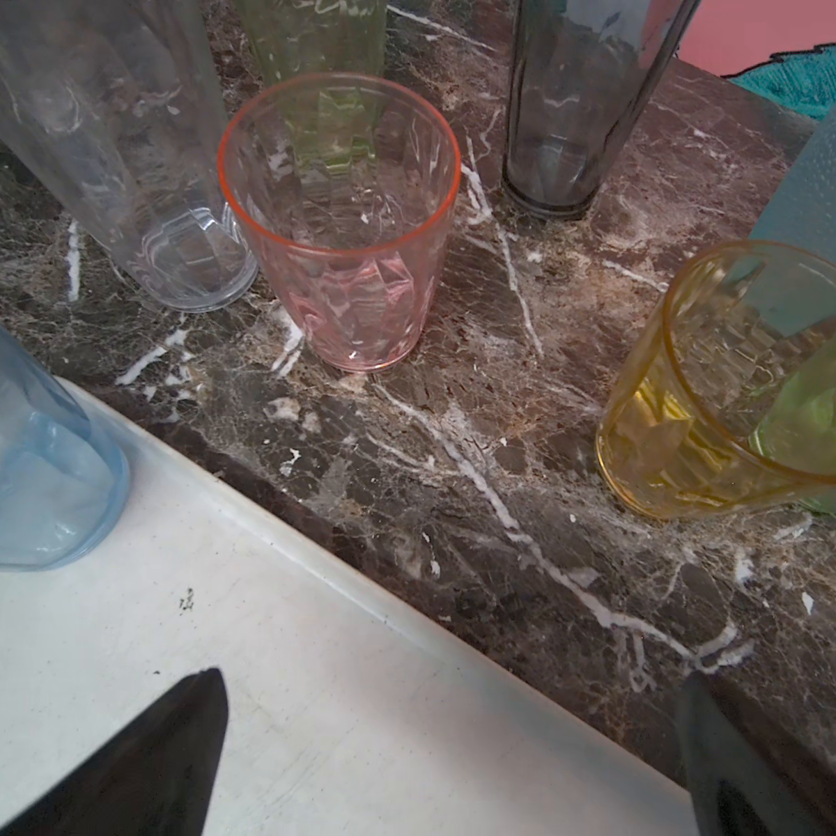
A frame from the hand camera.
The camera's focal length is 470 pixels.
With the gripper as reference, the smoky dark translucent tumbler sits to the right.
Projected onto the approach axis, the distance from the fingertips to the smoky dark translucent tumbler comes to 19.1 cm.
